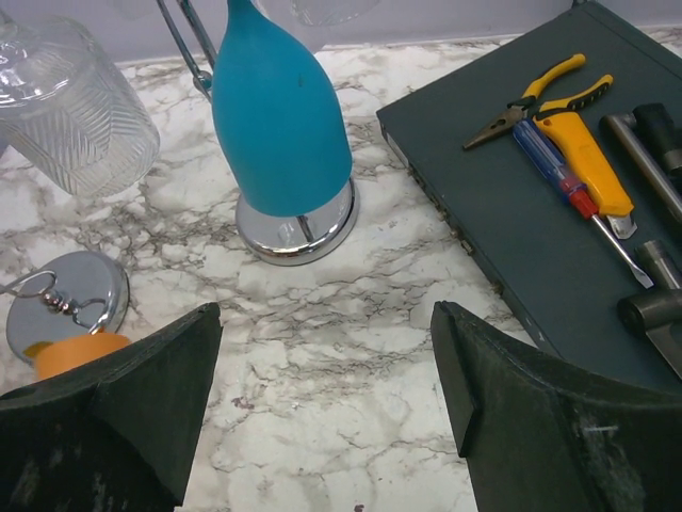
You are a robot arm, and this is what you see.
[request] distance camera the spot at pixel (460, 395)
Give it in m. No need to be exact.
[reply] approx. 0.12 meters
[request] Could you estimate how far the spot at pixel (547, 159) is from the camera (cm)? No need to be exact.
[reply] approx. 39 centimeters
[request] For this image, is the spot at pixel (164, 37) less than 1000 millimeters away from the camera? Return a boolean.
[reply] true
